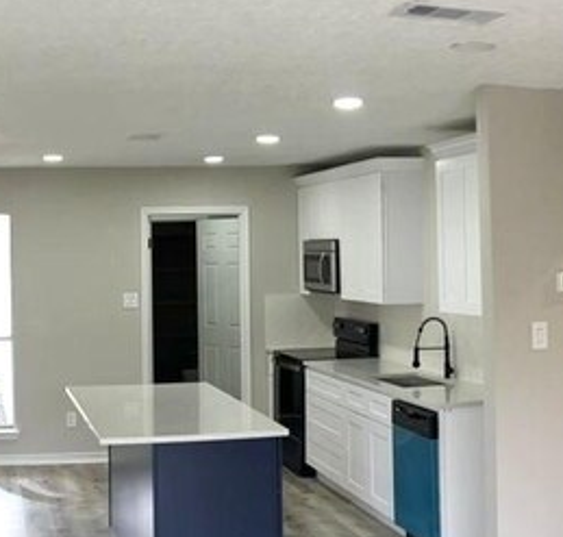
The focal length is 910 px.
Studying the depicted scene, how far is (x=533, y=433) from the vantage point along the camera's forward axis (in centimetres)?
416

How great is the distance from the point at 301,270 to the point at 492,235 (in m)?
3.48

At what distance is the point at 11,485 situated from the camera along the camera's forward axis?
21.0 feet

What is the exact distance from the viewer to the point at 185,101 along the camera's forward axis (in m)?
4.26

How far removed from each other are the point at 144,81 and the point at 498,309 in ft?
5.87

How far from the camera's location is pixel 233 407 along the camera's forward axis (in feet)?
15.2

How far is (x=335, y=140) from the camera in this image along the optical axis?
19.2ft

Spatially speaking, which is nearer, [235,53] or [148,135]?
[235,53]

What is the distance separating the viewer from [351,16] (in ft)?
9.66

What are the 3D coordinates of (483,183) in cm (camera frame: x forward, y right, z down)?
(419, 86, -36)

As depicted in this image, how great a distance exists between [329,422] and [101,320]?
2.08 meters

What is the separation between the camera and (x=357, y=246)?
21.5 feet

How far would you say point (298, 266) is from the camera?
7566 millimetres

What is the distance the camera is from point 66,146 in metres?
5.67

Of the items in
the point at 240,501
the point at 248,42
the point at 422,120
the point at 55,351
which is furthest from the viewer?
the point at 55,351

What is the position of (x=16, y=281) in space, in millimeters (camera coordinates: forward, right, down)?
(7035, -2097, 100)

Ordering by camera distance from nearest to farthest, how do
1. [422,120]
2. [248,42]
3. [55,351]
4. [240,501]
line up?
1. [248,42]
2. [240,501]
3. [422,120]
4. [55,351]

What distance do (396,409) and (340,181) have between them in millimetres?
2112

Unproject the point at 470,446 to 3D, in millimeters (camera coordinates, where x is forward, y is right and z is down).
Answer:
(4827, 951, 922)

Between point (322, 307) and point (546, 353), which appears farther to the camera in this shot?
point (322, 307)

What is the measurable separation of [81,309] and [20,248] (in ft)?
2.24

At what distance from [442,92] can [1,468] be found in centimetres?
456
